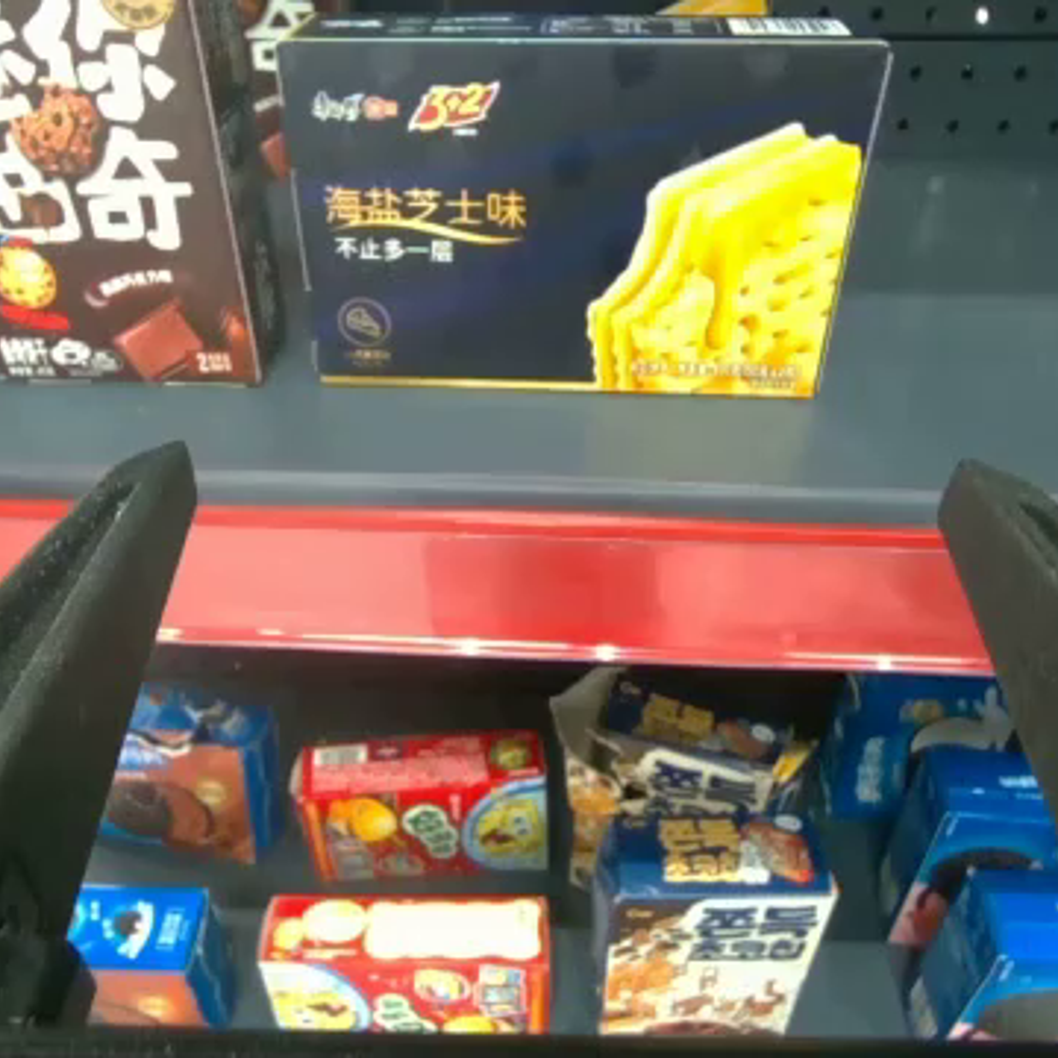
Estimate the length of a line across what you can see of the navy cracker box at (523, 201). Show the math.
True size: about 15.6 cm
Edge pixels: (293, 194), (857, 213)
Apparent size = sqrt((857 - 293)^2 + (213 - 194)^2) = 564 px
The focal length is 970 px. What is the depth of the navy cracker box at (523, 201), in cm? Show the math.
Distance = focal length * true size / apparent size = 970 * 15.6 / 564 = 26.8 cm
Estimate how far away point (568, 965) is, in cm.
52.9
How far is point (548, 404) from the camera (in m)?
0.293
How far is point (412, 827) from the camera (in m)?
0.566
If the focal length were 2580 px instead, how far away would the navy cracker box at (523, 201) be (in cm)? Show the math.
Distance = focal length * true size / apparent size = 2580 * 15.6 / 564 = 71.4 cm
